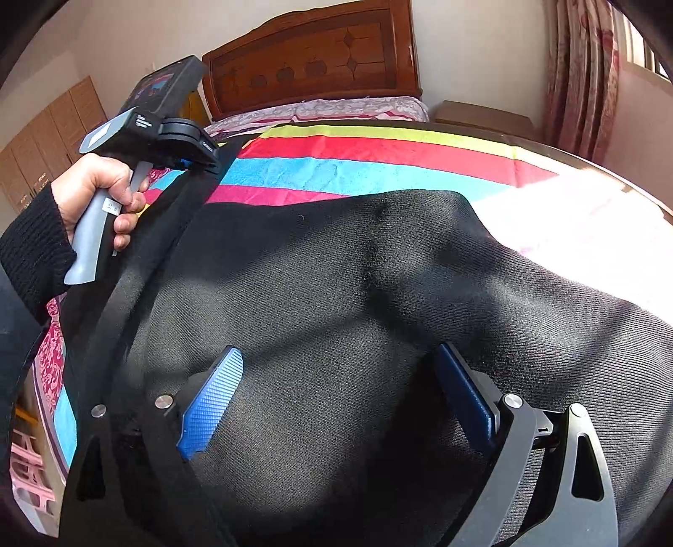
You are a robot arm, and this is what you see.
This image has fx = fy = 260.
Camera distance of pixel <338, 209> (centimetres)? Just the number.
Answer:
17.0
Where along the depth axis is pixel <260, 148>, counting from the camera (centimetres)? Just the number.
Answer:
35.3
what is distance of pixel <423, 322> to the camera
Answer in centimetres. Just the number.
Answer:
11.9
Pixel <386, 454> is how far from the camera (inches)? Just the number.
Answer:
3.6
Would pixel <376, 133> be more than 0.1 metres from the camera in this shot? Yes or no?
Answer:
Yes.
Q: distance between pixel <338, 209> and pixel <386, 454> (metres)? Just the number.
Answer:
0.146
